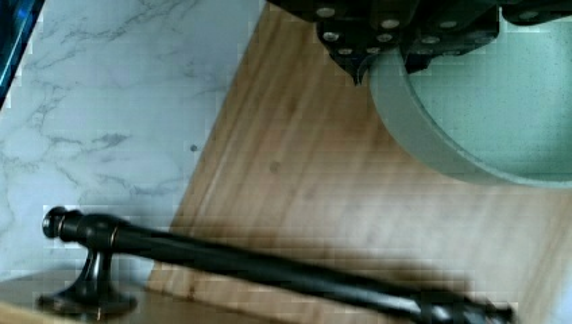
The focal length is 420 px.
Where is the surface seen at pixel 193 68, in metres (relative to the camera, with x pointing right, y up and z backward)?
(-0.090, 0.081, -0.378)

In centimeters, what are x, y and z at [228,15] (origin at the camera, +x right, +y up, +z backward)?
(-5.7, 12.8, -37.5)

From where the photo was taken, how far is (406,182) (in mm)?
327

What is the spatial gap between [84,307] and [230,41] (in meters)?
0.239

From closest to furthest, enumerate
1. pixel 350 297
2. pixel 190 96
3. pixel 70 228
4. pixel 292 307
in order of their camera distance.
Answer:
pixel 350 297 → pixel 70 228 → pixel 292 307 → pixel 190 96

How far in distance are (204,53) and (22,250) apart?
0.253 meters

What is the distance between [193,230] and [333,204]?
0.395ft

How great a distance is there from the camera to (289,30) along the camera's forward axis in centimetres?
34.7

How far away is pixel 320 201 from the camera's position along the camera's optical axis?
0.337 metres

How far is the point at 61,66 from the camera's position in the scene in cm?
40.1

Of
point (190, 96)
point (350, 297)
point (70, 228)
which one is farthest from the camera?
point (190, 96)

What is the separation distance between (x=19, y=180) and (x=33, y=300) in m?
0.169

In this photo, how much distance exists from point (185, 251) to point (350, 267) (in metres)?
0.131

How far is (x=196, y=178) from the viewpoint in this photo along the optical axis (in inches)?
13.91

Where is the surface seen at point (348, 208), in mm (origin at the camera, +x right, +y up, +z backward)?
(45, -41, -334)

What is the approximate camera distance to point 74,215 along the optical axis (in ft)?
0.952

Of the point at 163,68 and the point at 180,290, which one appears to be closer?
the point at 180,290

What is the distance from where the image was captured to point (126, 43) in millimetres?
391

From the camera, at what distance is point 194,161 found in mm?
373

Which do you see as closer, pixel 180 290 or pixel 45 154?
pixel 180 290

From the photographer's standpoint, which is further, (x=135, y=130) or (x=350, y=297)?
(x=135, y=130)

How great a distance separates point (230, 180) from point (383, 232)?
0.435ft

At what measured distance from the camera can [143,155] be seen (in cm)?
38.1
